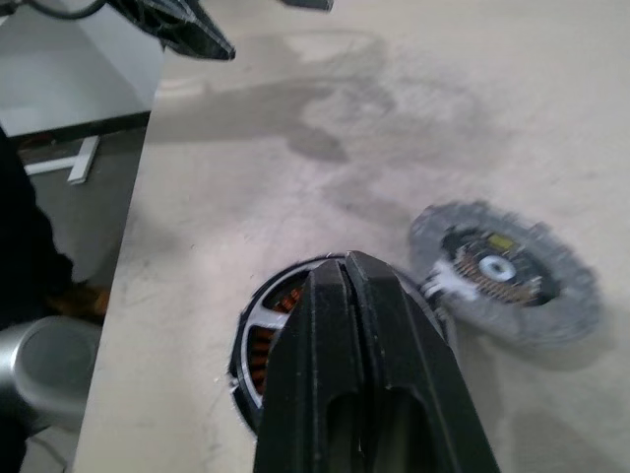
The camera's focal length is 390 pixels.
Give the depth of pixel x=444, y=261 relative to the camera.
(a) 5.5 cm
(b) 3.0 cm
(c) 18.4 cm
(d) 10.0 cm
c
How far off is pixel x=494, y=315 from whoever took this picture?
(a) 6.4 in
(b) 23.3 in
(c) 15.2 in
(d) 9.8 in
a
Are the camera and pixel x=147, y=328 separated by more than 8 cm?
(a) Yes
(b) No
a
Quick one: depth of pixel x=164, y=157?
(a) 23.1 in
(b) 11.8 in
b
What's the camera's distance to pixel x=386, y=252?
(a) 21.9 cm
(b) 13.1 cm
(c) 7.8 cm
a
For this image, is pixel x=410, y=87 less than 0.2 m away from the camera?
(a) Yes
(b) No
b
